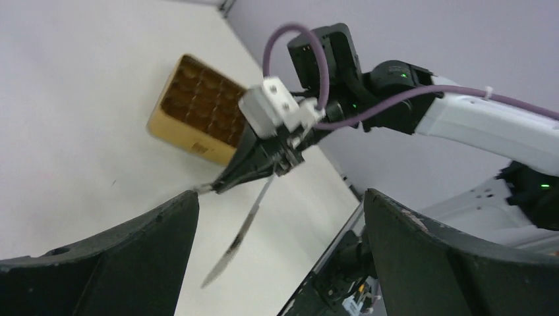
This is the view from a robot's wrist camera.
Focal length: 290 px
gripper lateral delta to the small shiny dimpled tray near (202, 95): 14.8cm left
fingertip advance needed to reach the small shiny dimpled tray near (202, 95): 35.0cm
